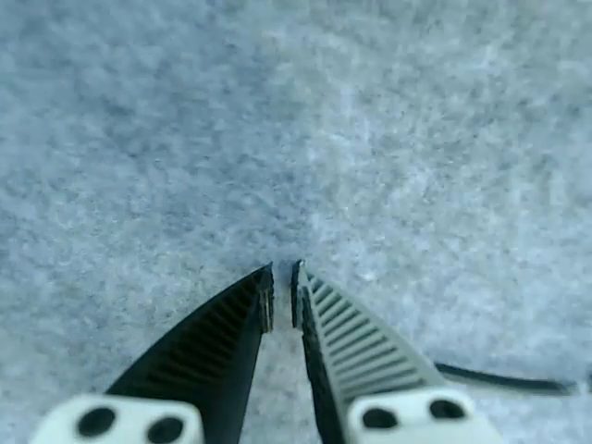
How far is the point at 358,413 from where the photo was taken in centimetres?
7.4

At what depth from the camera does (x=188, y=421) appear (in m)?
0.073

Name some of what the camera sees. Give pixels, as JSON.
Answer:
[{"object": "dark cord", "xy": [499, 379]}]

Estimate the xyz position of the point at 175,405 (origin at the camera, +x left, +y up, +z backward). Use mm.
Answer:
(21, -33, -76)

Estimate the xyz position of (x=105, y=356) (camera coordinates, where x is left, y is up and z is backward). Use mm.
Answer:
(69, -48, -153)

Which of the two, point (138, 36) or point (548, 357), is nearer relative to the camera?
point (138, 36)

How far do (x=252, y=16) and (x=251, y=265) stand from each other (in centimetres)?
7.6

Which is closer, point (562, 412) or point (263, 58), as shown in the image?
point (263, 58)

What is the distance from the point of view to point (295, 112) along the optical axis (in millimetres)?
124

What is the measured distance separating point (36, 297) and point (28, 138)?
56 mm

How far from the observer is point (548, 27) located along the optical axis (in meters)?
0.114

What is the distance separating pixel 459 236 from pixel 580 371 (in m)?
0.072

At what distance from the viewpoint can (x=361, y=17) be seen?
115 millimetres

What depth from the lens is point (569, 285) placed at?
0.459ft

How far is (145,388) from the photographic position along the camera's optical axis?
0.273ft

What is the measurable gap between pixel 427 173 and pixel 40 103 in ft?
0.390

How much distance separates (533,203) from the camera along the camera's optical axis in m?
0.132
